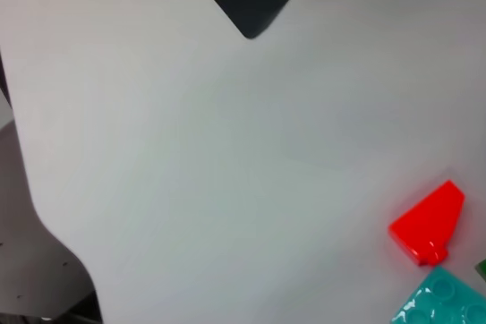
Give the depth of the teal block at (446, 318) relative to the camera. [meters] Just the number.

0.21

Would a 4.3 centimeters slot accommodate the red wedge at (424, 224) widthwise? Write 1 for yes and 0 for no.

1

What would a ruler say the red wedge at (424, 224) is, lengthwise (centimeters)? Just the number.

3

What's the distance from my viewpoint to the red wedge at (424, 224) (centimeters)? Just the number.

22

